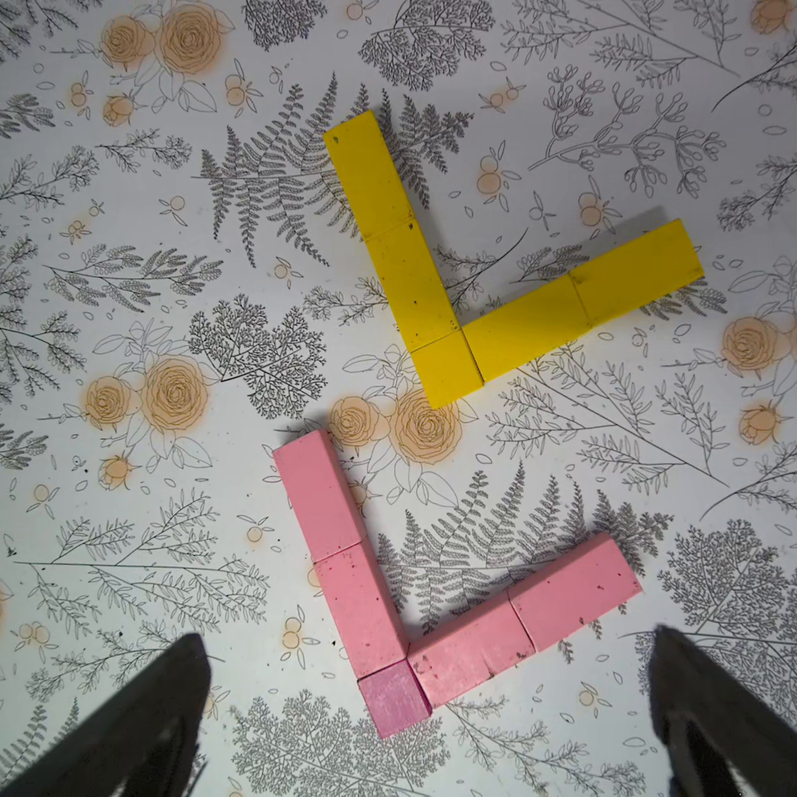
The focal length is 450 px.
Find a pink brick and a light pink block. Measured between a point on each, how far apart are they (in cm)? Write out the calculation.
Pink brick: at (478, 643), depth: about 23.1 cm
Light pink block: at (314, 479), depth: about 24.0 cm
Gap across the image: about 11.6 cm
Depth gap = 24.0 - 23.1 = 0.9 cm
Straight-line distance = sqrt(gap across the image^2 + depth gap^2) = sqrt(11.6^2 + 0.9^2) = 11.6 cm
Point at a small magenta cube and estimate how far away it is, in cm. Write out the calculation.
Position in the image: (394, 695)
Opposite edges: (369, 710), (420, 686)
Apparent size = sqrt((420 - 369)^2 + (710 - 686)^2) = 56 px
True size: about 3.0 cm
Depth = focal length * true size / apparent size = 450 * 3.0 / 56 = 24.1 cm
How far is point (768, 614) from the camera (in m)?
0.235
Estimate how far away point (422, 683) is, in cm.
23.3
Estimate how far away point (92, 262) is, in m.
0.269
